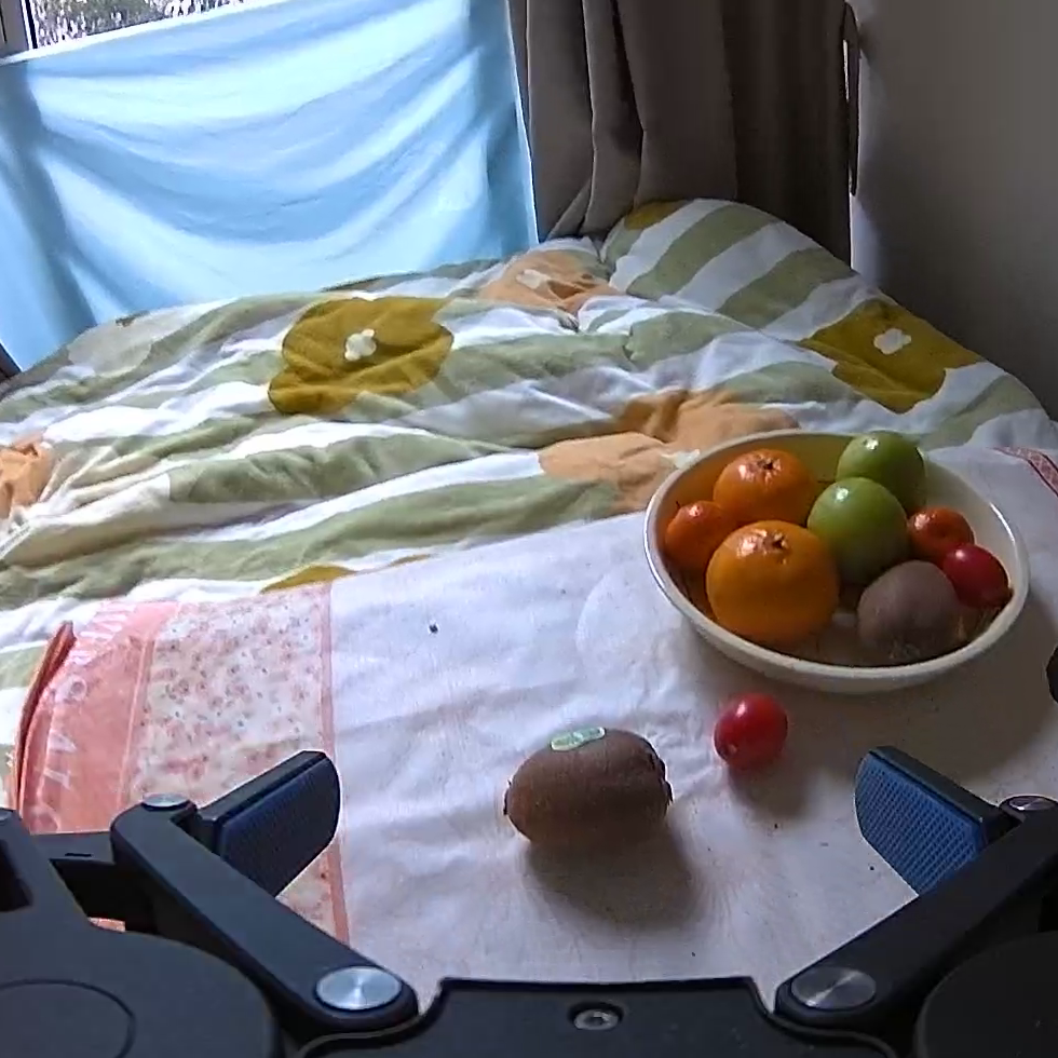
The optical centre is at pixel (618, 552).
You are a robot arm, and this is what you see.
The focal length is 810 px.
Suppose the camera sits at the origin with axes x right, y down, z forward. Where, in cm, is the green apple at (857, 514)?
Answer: (12.8, -3.0, 38.1)
